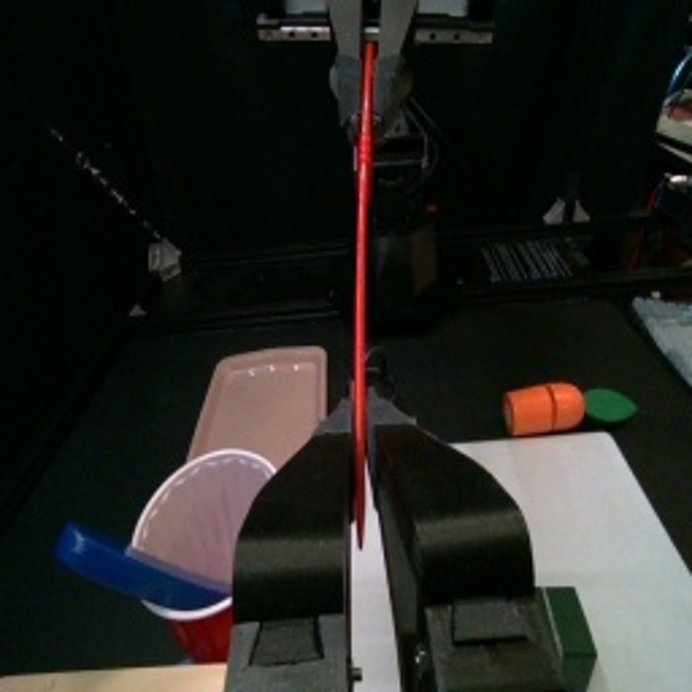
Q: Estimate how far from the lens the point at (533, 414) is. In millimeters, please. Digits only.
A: 466
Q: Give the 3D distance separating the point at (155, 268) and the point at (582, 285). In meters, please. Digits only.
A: 0.842
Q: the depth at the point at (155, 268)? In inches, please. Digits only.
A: 35.6
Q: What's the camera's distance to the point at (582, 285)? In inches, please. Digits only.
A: 27.5
